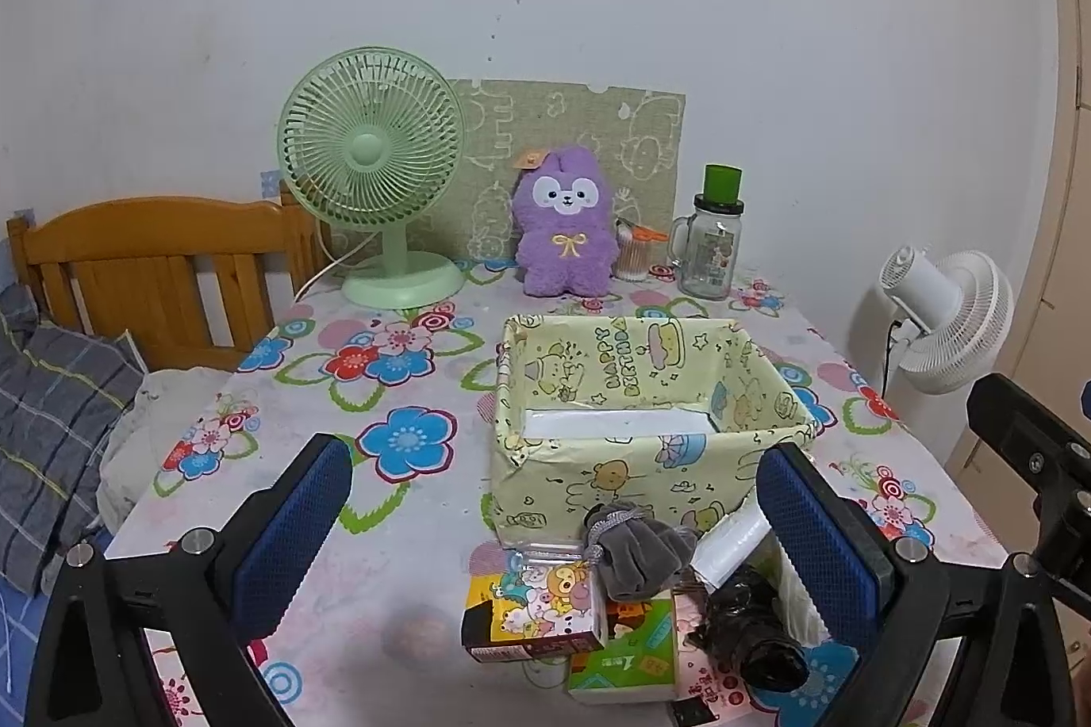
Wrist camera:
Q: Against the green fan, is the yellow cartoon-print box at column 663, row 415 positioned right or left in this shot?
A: right
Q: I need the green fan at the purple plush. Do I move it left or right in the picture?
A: right
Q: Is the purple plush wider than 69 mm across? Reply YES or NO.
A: YES
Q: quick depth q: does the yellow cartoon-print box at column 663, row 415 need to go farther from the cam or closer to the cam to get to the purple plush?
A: farther
